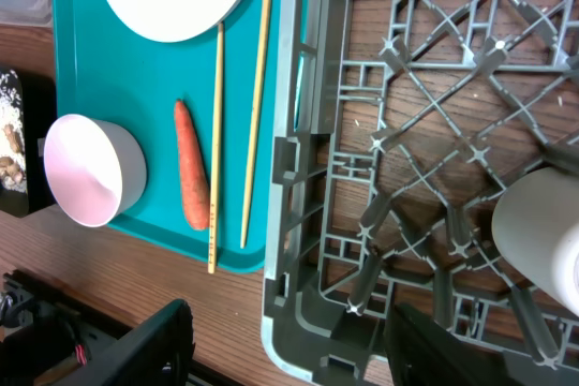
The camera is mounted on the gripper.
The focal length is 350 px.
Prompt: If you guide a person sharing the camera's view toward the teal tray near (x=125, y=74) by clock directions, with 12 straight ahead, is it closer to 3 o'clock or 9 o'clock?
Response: 9 o'clock

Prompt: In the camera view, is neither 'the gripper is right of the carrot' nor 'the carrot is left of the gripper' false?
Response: Yes

